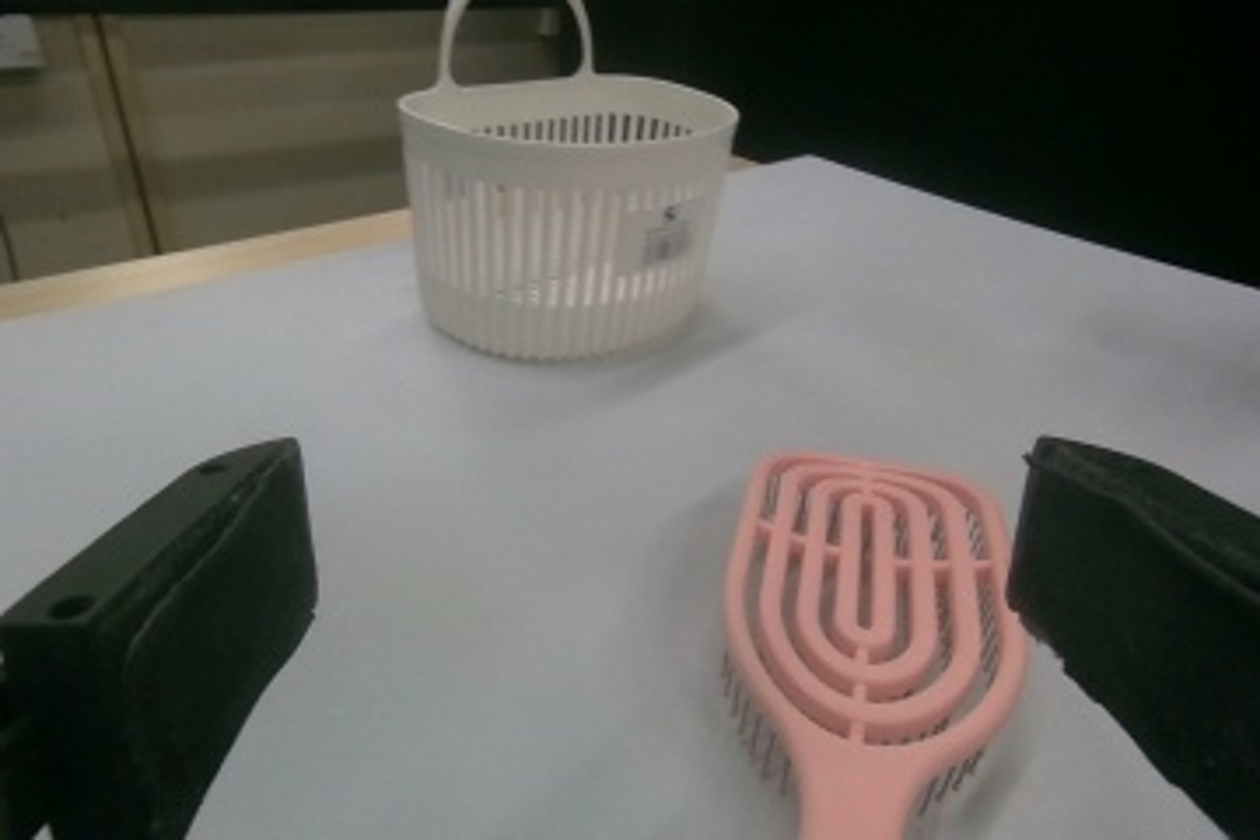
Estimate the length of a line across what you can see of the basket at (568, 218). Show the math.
True size ≈ 14.0 cm
Edge pixels: (407, 180), (722, 180)
Size in pixels = 722 - 407 = 315 px
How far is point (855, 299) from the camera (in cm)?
43.6
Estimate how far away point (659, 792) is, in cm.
18.5
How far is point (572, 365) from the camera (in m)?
0.350
